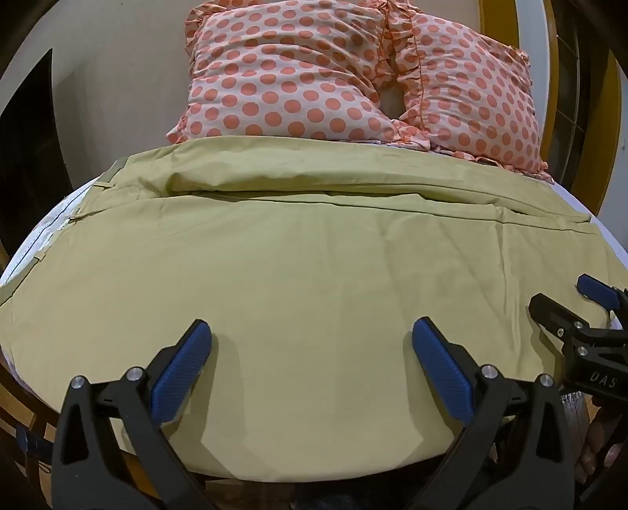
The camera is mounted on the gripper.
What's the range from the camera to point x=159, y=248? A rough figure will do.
Maybe 0.16 meters.
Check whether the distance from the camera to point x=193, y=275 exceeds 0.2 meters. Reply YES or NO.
NO
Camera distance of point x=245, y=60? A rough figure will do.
Looks like 0.33 meters.
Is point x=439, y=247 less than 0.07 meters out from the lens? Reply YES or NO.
NO
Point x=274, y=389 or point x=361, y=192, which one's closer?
Point x=274, y=389, I think.
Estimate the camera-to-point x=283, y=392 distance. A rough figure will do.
Close to 0.09 meters.
